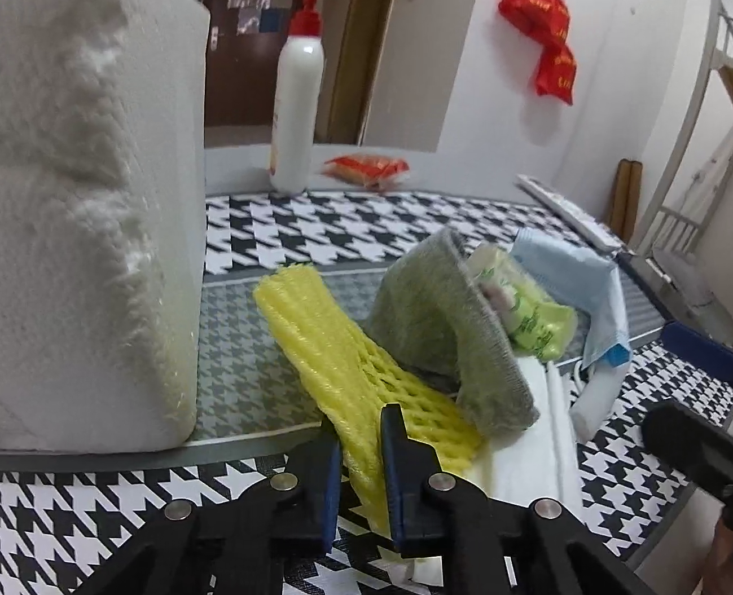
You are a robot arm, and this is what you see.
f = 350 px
How far from the white folded cloth at (x=528, y=440) is the green plastic packet at (x=528, y=316)?
(a) 6.1 cm
(b) 1.8 cm
(c) 2.7 cm
(d) 4.1 cm
(a) 6.1 cm
How far from the grey sock at (x=443, y=327) is the blue face mask at (x=584, y=282)?
(a) 7.9 cm
(b) 35.8 cm
(c) 76.3 cm
(d) 16.8 cm
(d) 16.8 cm
How far from the surface at (x=375, y=135) is the surface at (x=324, y=248)?
(a) 182.1 cm
(b) 103.9 cm
(a) 182.1 cm
How far from the surface at (x=224, y=406) is the surface at (x=215, y=106)?
(a) 379.8 cm
(b) 671.1 cm
(a) 379.8 cm
How far from the surface at (x=618, y=185) is the surface at (x=597, y=137)?
(a) 25.2 cm
(b) 79.4 cm
(c) 44.7 cm
(c) 44.7 cm
Does the gap between the lens and the green plastic packet at (x=528, y=316) exceed 30 cm?
(a) Yes
(b) No
(b) No
